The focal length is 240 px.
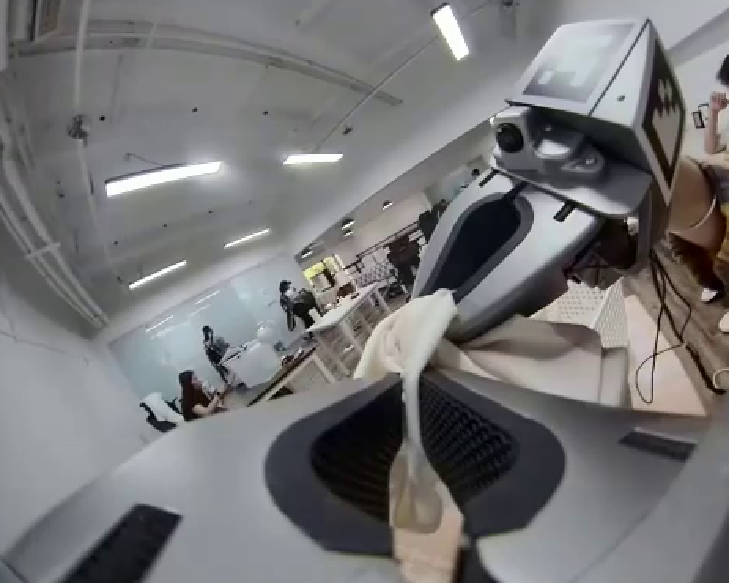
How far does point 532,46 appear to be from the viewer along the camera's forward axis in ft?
6.400

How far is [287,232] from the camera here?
649.3cm

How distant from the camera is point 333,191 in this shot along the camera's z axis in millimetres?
5186

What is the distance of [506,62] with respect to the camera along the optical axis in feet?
7.653

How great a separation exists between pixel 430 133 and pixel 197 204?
4.633 meters

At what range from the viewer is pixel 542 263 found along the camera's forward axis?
0.284 ft

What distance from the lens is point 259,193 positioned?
16.807 feet

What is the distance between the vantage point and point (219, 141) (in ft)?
8.981

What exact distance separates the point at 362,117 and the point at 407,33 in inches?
78.29

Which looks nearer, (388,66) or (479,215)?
(479,215)

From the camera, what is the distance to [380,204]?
18.076 ft

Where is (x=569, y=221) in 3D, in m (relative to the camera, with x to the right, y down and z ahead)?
(0.093, -0.030, 0.081)

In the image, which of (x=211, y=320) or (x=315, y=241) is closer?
(x=211, y=320)

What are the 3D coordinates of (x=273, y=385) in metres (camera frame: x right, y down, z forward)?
(-0.682, 0.700, 1.730)

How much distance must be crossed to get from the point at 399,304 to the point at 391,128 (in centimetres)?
339.4

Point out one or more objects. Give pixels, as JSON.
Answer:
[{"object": "cloth", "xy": [418, 471]}, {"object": "white perforated basket wall", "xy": [600, 314]}]

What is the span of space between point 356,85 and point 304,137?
59.23 inches

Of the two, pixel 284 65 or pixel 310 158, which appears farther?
pixel 310 158
